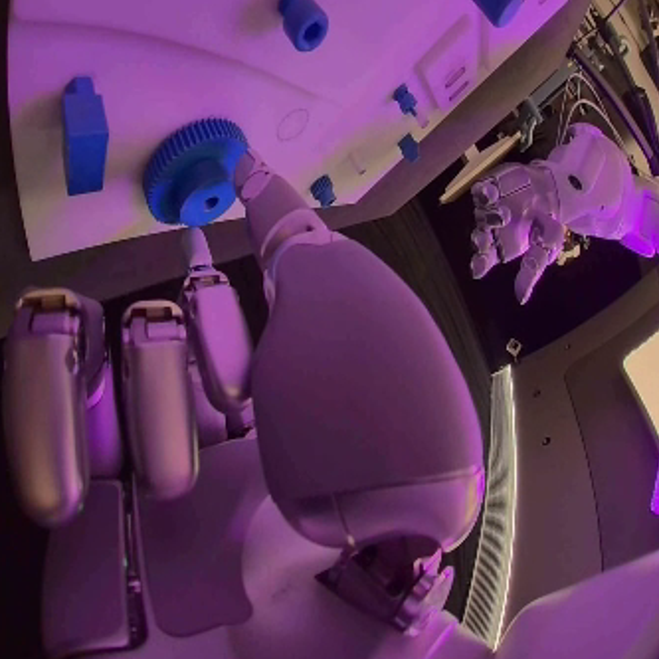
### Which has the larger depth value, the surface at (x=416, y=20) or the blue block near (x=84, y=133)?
Comparing how far the surface at (x=416, y=20) and the blue block near (x=84, y=133) are from the camera, the farther is the surface at (x=416, y=20).

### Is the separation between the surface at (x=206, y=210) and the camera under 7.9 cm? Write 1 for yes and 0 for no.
0

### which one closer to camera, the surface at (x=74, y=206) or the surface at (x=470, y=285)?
Checking the surface at (x=74, y=206) against the surface at (x=470, y=285), the one with less depth is the surface at (x=74, y=206).

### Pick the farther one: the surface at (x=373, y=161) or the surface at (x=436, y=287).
In terms of distance to the camera, between the surface at (x=373, y=161) and the surface at (x=436, y=287) the larger belongs to the surface at (x=436, y=287).

